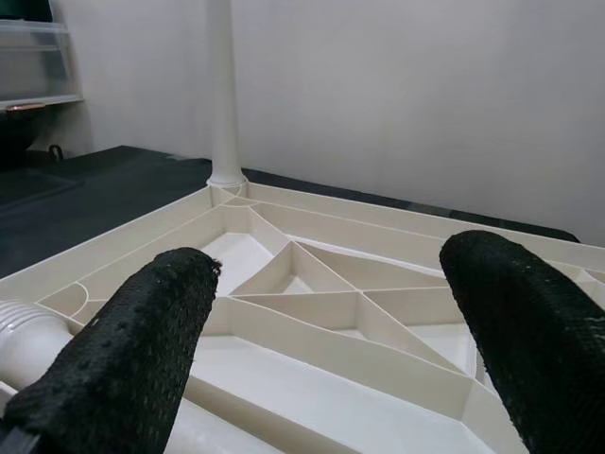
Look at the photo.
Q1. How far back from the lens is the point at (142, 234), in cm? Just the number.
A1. 38.1

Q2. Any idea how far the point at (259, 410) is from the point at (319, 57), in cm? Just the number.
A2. 51.5

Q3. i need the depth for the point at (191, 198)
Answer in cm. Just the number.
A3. 45.5

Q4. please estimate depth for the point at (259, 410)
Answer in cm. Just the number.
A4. 19.3

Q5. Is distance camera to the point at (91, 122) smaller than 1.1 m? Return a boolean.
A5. True

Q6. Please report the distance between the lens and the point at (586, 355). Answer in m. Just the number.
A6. 0.057

